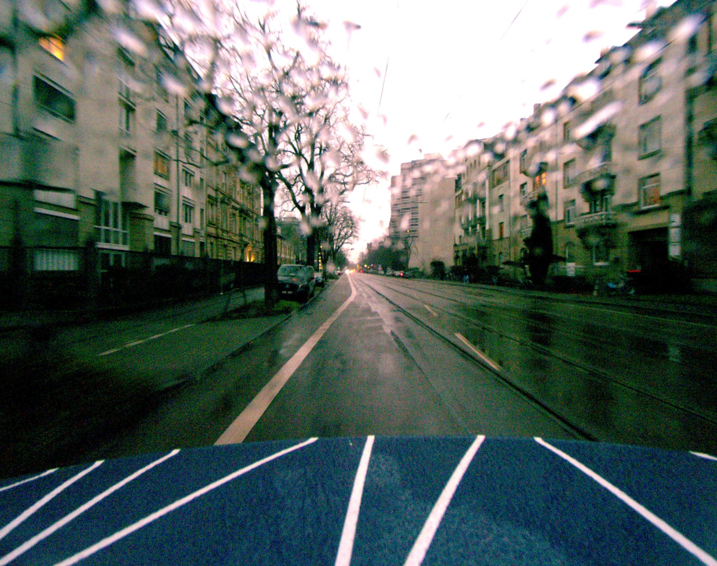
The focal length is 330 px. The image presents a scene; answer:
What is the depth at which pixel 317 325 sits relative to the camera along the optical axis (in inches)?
396

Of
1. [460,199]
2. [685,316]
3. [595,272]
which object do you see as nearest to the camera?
[685,316]

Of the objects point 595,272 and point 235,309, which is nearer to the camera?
point 235,309

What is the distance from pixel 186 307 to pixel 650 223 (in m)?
26.3

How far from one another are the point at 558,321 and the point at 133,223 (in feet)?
76.5

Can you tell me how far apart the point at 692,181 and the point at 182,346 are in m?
25.5

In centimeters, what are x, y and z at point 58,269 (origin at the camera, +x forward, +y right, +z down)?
(915, -807, -39)

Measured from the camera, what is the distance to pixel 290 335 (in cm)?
858

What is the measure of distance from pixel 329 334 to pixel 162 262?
8.27 meters

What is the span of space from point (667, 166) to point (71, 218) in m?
32.2

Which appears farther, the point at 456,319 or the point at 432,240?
the point at 432,240

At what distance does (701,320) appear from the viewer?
10.5m

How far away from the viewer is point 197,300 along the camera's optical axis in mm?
15215

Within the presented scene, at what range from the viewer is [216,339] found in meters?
8.20

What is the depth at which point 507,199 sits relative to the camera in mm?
38030

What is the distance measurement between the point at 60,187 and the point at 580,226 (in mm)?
29288

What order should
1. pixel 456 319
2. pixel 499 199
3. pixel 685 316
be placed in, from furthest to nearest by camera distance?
pixel 499 199, pixel 685 316, pixel 456 319

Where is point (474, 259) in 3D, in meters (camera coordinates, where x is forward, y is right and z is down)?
(38.18, 13.95, -2.87)

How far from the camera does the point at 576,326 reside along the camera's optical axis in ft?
28.6

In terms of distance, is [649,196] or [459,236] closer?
[649,196]

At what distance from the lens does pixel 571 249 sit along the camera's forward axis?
1098 inches

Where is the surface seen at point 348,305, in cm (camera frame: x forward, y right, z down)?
(1492, -43, 101)

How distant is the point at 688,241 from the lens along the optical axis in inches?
683
